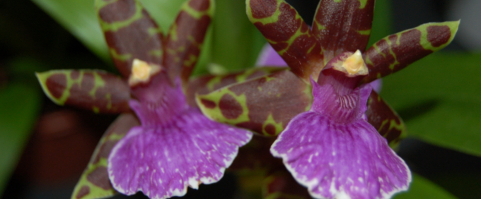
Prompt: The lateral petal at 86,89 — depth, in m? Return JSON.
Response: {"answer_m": 0.157}

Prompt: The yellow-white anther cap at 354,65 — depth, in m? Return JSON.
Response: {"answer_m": 0.134}

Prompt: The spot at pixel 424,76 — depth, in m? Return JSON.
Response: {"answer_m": 0.197}

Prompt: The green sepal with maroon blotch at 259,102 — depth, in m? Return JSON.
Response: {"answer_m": 0.141}

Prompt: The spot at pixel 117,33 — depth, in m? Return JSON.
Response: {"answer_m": 0.158}

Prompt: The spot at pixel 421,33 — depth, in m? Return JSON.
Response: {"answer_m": 0.137}

